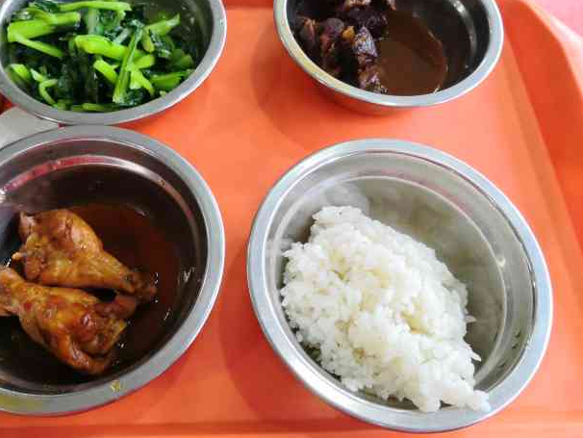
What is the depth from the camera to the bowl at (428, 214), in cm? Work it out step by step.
Edge pixels: (246, 281), (551, 283)
Real span across the view ≈ 15.0 cm
Apparent span = √((551 - 246)² + (283 - 281)²) = 305 px
Focal length ≈ 530 px
Depth = focal length · real span / apparent span = 530 · 15.0 / 305 = 26.1 cm
